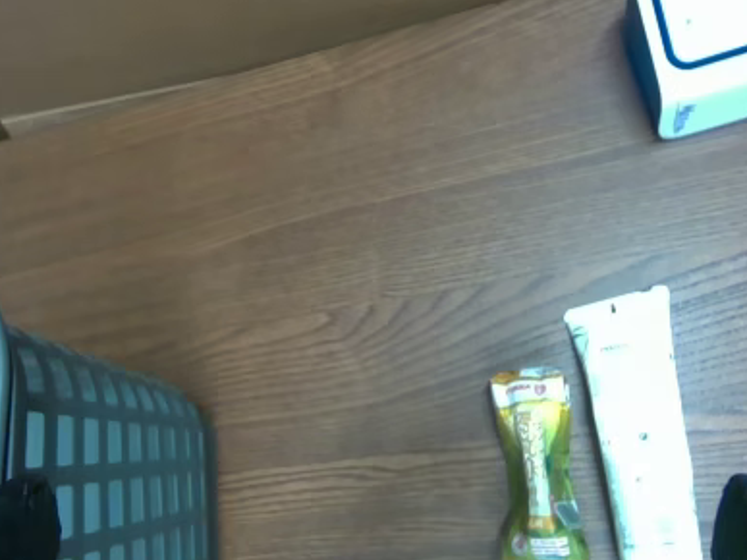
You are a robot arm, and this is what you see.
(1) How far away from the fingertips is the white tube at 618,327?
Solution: 39.1 cm in a straight line.
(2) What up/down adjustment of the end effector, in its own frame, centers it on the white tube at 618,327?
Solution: Shift 15.0 cm down.
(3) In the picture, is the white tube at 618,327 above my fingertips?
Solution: Yes.
